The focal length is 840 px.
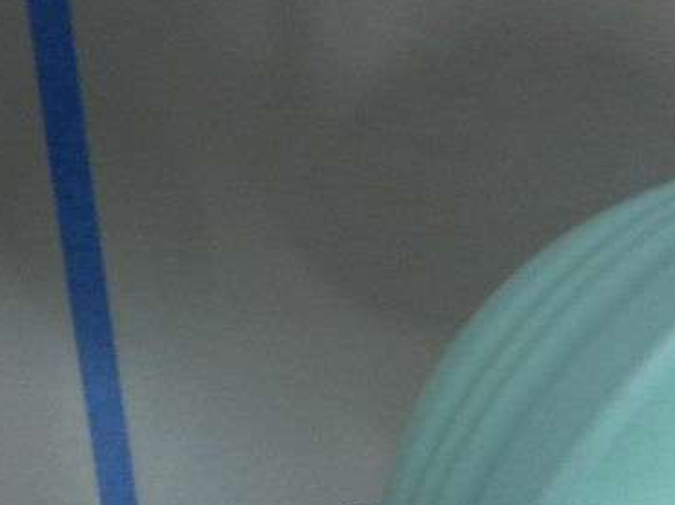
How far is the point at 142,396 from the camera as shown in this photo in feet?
0.767

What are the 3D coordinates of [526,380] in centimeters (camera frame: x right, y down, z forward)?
(2.5, 1.7, 11.1)

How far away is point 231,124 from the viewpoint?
0.734 feet

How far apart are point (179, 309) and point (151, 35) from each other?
0.073 meters

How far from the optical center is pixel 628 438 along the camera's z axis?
174mm

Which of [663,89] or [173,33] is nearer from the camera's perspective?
[173,33]

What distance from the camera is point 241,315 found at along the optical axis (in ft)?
0.776

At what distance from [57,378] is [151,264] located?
0.041 metres

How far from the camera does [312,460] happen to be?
254 mm

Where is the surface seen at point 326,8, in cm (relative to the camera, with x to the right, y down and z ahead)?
(-0.3, -6.5, 22.3)

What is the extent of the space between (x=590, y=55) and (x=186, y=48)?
11.7cm

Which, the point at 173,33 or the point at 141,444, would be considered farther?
the point at 141,444

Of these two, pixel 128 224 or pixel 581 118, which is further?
pixel 581 118

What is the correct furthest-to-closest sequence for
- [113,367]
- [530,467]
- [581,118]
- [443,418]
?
[581,118] → [113,367] → [443,418] → [530,467]

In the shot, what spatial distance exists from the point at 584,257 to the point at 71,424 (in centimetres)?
16.0

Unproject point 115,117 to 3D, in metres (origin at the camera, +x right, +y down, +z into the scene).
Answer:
(-0.057, -0.035, 0.215)

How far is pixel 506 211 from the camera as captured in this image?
253 mm

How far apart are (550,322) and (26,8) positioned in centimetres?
15.4

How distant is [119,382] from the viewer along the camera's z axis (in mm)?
231

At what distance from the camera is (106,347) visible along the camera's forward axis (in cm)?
22.8

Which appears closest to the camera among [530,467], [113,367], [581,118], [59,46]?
[530,467]

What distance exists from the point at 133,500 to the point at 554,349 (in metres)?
0.166

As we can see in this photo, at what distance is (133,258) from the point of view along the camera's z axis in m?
0.225
